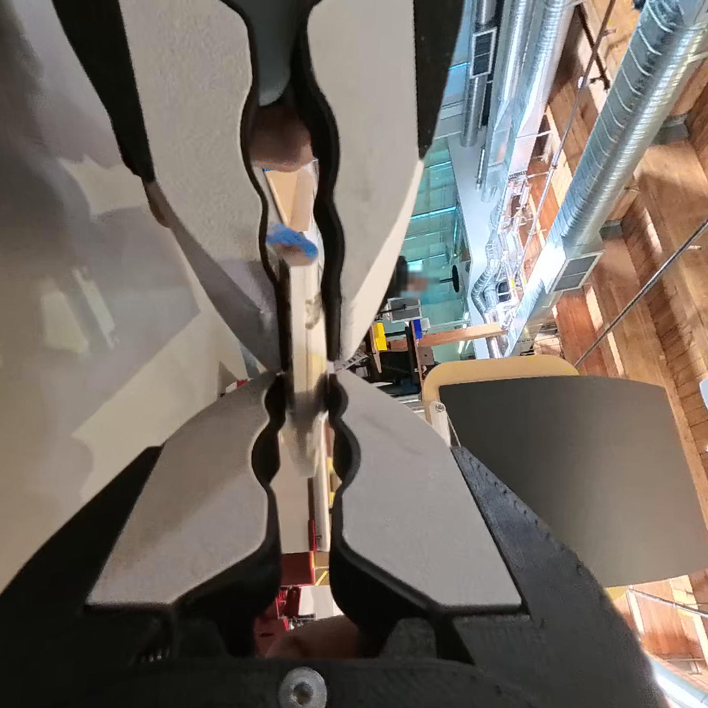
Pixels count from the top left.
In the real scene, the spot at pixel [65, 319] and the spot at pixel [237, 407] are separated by 9.8 cm, point to point.
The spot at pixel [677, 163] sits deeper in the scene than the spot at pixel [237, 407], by 370.6 cm.
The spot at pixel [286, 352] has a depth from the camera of 11.7 cm.
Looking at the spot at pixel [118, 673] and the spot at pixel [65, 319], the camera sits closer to the spot at pixel [118, 673].
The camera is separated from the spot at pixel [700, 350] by 348.8 cm.
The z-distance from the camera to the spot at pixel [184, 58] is 9.9 cm.
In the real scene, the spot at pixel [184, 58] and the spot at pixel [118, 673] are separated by 11.8 cm, point to point.
